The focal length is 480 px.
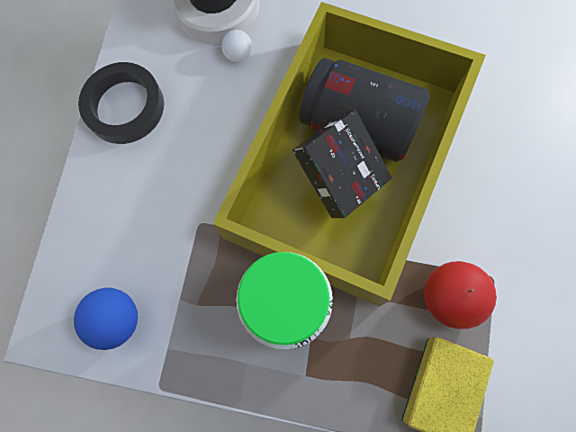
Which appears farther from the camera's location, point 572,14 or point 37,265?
point 572,14

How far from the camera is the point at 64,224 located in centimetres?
60.0

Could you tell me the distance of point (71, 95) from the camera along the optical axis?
4.916 ft

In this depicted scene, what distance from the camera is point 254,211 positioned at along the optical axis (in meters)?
0.592

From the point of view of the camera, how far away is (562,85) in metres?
0.626

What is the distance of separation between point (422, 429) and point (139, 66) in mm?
546

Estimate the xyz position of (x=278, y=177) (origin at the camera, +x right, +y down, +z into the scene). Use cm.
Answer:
(-1.2, -4.8, 60.3)

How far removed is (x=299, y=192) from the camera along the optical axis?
597mm

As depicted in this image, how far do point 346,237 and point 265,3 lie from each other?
13.85 inches

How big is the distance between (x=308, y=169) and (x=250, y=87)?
194mm

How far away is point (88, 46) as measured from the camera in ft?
5.066

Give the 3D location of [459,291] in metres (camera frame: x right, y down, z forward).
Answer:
(0.173, 0.076, 0.498)

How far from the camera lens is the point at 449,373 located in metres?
0.503

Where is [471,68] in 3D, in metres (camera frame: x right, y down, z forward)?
(0.205, -0.165, 0.553)

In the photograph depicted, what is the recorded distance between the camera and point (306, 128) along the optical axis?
619 mm

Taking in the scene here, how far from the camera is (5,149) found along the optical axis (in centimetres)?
145.7

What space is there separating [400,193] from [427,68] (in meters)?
0.158

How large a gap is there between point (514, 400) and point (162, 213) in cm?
45.2

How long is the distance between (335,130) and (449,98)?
204 mm
